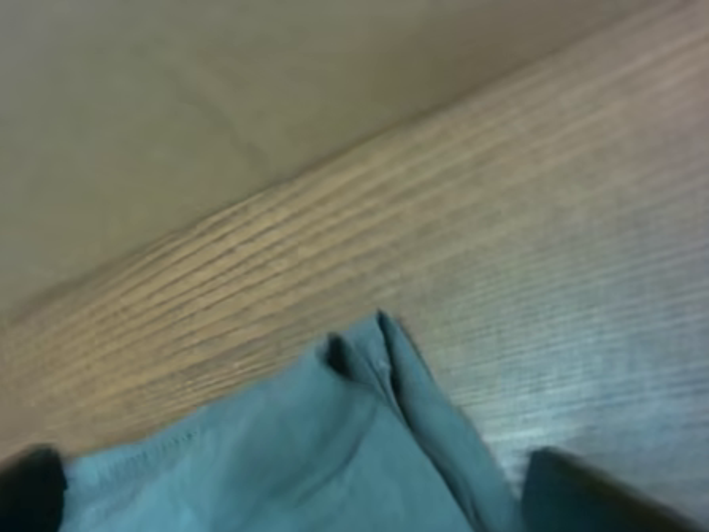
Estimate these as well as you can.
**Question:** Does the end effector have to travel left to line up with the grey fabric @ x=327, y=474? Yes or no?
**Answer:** no

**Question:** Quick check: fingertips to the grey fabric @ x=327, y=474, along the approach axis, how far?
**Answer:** 6.7 centimetres

